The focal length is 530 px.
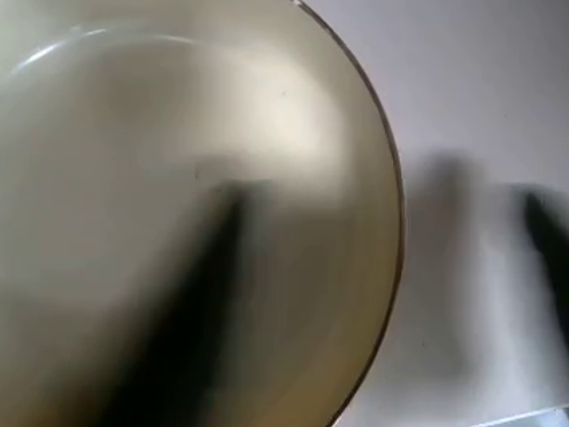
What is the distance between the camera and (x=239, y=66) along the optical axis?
149mm

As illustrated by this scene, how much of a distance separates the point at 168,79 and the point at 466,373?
12.0cm

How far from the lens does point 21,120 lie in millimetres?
157

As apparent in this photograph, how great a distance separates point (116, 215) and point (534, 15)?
0.136m

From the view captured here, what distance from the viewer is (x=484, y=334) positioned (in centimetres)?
14.9

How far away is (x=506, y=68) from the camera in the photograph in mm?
152

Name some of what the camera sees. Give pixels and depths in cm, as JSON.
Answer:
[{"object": "plate", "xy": [110, 197], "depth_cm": 15.5}]

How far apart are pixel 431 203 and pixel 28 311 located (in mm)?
118

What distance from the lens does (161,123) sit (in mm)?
153

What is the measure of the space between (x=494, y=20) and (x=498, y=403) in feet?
0.376

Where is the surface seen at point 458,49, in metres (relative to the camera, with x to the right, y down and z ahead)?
(0.053, -0.050, 0.154)

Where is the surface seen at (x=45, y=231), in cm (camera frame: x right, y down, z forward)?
(-6.6, 0.5, 15.6)

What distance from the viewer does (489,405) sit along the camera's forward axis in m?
0.148

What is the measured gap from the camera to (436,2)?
0.510 feet

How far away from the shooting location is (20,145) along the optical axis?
0.157 m
